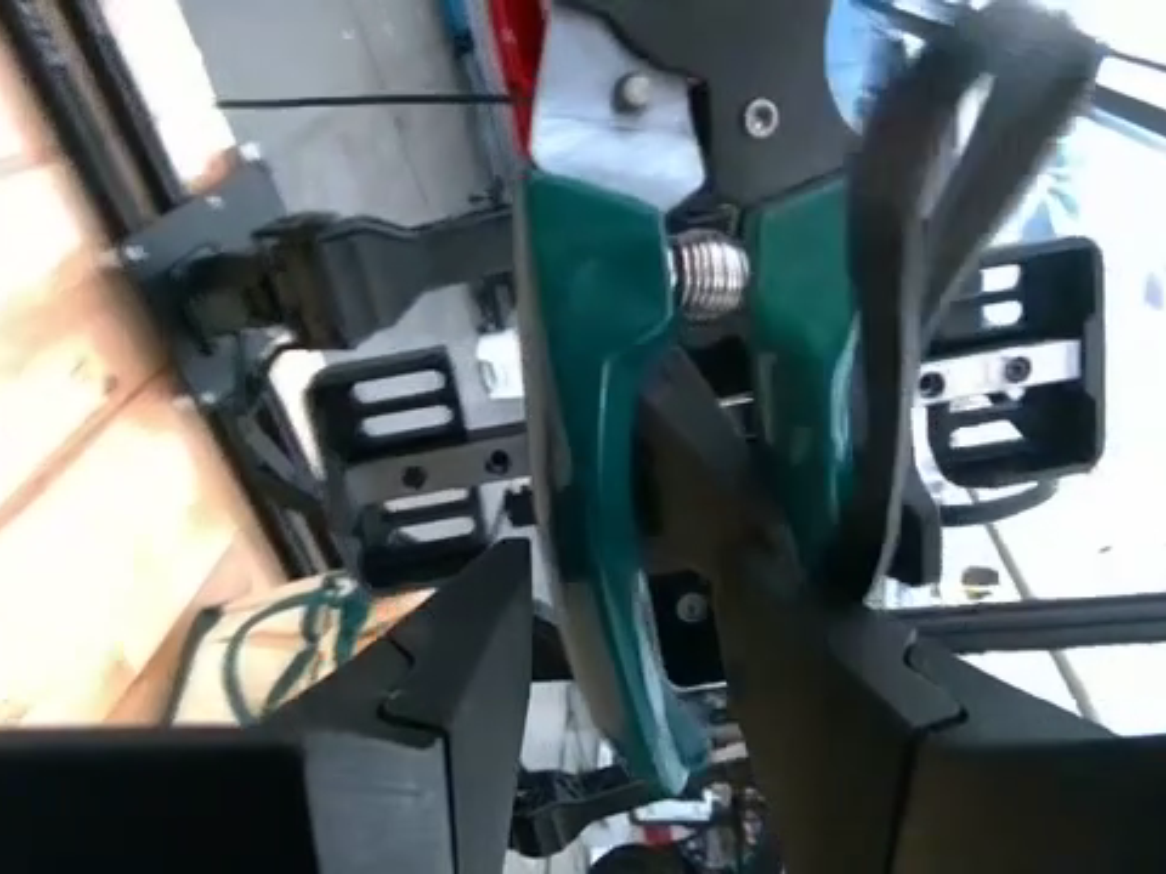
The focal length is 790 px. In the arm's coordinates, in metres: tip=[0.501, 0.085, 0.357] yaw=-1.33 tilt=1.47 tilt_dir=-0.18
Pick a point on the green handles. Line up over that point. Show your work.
Green handles: at (589, 392)
Spot straight below the gripper: (611, 583)
Offset right in the image ≈ -0.022 m
Offset up in the image ≈ 0.016 m
Image right, in the arm's axes = (cos(yaw), sin(yaw)) = (cos(-1.33), sin(-1.33)) = (0.238, -0.971)
Image up, in the arm's axes = (-sin(yaw), cos(yaw)) = (0.971, 0.238)
Move = offset right × image right + offset up × image up = -0.022 × (0.238, -0.971) + 0.016 × (0.971, 0.238) = (0.010, 0.025) m
New position = tip + move = (0.501, 0.085) + (0.010, 0.025) = (0.511, 0.110) m
Length of the move = √(0.010² + 0.025²) = 0.027 m
Lined up already (within 0.02 m)? 0.027 ≥ 0.02, so no
